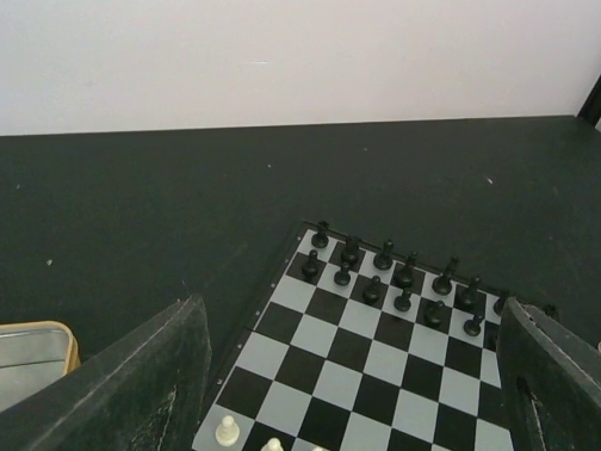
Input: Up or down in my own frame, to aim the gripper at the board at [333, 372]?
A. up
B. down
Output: B.
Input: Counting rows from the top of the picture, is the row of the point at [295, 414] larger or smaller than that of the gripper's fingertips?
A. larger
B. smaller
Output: A.
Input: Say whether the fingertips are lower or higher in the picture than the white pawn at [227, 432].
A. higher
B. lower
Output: A.
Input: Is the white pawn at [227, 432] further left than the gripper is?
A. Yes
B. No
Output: A.
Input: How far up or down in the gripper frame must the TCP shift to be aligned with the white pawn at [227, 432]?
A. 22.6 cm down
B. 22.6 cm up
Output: A.
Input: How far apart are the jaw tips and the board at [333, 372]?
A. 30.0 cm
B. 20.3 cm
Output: A.
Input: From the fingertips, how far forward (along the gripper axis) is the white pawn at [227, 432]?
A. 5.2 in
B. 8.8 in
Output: A.
